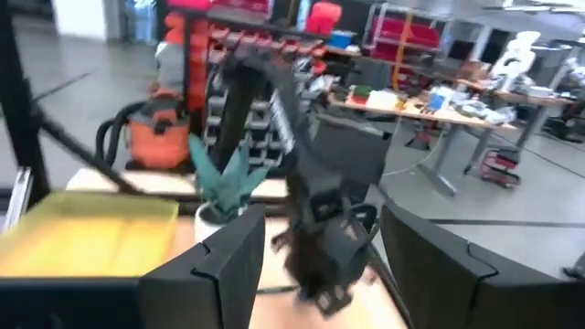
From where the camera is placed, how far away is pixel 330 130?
2.23 meters

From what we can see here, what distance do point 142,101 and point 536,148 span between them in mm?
5308

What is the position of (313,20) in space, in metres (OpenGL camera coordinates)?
(0.137, 1.091, -2.216)

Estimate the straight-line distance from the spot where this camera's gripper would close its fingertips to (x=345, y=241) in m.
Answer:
0.29

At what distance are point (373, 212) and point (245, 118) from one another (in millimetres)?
461

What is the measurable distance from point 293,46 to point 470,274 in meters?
2.33

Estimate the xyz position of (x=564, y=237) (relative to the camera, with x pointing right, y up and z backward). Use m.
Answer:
(2.392, -0.629, -2.610)

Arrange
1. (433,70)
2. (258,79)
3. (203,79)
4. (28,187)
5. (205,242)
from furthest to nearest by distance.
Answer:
(433,70) > (203,79) > (28,187) > (258,79) > (205,242)

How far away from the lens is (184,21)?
7.506ft

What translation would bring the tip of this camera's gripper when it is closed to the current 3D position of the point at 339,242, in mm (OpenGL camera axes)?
(48, -81, -277)

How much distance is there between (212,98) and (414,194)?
2047 mm

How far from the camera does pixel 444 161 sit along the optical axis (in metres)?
3.35

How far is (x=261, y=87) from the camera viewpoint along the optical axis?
0.47m

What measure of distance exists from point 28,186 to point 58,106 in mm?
3015

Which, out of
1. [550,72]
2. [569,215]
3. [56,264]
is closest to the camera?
[56,264]

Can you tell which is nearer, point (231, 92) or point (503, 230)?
point (231, 92)

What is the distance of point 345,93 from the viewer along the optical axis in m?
2.55

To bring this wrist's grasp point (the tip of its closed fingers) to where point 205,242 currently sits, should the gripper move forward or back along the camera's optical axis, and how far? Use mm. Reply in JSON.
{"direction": "back", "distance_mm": 35}

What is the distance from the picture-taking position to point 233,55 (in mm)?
484

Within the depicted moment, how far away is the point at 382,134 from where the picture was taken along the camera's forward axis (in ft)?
6.95

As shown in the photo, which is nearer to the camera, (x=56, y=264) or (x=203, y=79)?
(x=56, y=264)

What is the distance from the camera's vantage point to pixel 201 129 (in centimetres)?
251.3

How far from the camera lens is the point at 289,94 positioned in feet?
1.45

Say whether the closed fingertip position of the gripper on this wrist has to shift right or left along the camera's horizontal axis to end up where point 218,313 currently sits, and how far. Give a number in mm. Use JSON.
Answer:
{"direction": "left", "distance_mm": 26}

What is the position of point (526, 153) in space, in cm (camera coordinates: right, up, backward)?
(357.4, 20.3, -452.7)

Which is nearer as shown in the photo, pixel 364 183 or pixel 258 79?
pixel 258 79

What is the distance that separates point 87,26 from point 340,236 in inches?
246.91
